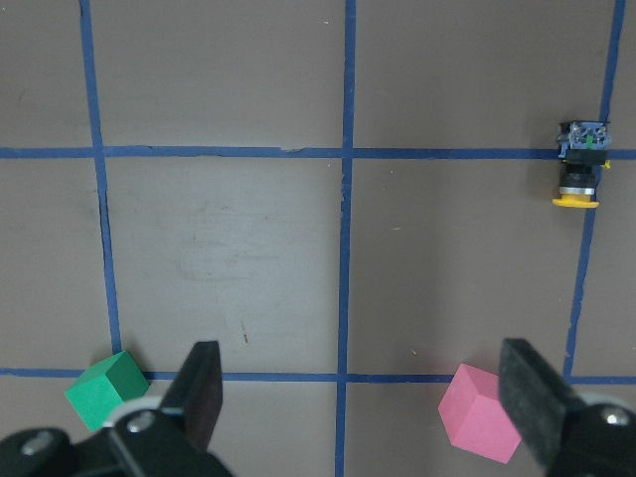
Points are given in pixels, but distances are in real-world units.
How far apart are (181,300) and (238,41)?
0.26 m

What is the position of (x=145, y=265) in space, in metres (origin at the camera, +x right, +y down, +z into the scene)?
(-0.182, 0.029, 0.469)

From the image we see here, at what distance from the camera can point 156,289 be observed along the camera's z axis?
475 mm

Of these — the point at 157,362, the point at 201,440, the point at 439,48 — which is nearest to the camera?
the point at 201,440

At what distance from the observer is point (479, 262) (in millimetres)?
465

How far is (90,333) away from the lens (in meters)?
0.49

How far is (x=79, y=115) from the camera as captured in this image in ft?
1.43

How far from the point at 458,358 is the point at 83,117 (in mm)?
441

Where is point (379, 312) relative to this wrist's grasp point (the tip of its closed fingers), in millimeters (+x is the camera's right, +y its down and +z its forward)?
(43, 39, 319)

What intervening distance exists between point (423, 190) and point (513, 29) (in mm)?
162

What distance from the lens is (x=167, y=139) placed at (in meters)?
0.44

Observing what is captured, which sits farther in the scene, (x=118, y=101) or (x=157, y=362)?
(x=157, y=362)

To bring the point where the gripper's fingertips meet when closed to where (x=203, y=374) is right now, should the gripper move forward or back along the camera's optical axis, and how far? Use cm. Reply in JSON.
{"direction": "back", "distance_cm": 3.5}

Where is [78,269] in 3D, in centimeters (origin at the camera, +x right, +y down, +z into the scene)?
(-25.2, 3.3, 47.1)

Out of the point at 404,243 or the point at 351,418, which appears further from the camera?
the point at 351,418

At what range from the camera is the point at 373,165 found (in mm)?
444

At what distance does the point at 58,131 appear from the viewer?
1.442ft

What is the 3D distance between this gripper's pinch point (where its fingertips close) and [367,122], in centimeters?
31.3

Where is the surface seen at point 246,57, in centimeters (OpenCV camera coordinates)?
(-7.2, -16.3, 42.2)

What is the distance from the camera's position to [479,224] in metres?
0.46

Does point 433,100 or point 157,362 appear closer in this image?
point 433,100

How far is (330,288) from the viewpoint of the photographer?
473mm

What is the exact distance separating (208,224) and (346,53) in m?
0.21

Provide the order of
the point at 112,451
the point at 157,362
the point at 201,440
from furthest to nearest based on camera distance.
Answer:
the point at 157,362 > the point at 201,440 > the point at 112,451

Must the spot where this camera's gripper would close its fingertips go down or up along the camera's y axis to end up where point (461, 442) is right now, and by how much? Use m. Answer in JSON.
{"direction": "down", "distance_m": 0.157}

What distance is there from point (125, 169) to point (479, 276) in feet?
1.19

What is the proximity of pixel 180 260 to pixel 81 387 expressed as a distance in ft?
0.49
